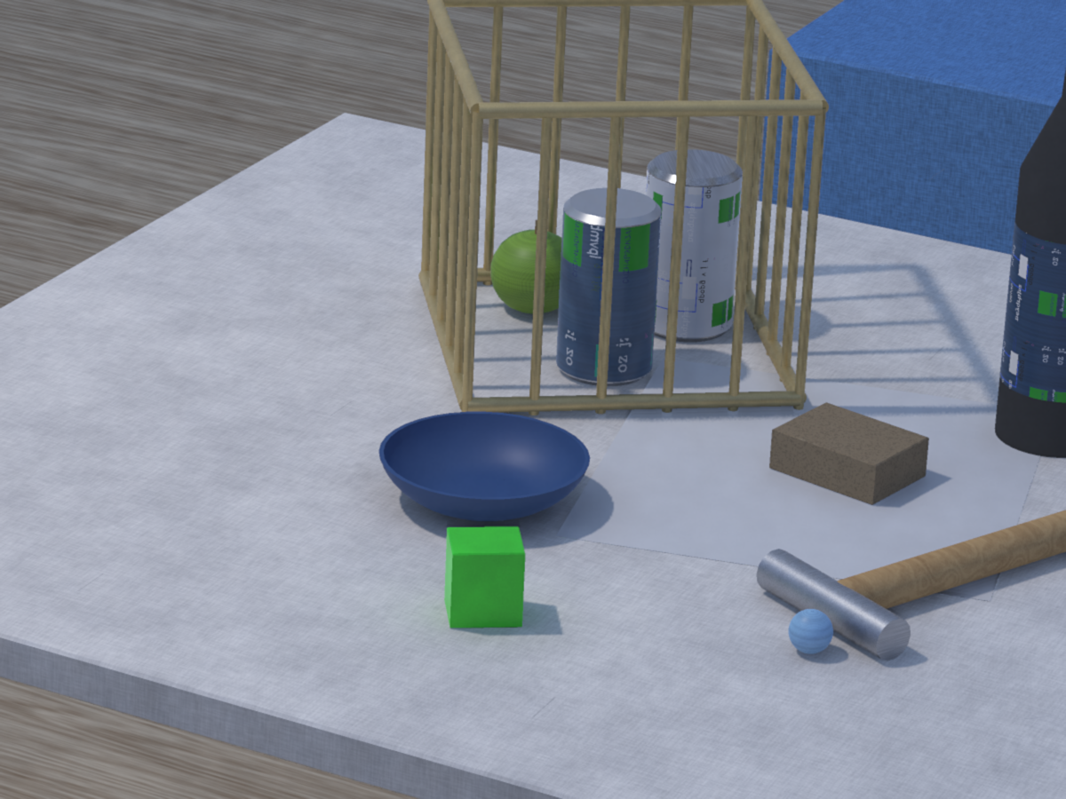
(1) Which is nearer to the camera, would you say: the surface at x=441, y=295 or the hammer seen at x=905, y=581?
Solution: the hammer seen at x=905, y=581
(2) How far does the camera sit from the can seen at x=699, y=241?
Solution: 2.68 m
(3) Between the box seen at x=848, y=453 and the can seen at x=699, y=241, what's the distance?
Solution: 0.26 m
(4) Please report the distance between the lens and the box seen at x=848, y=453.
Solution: 2.48 m
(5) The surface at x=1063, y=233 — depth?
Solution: 2.50 m
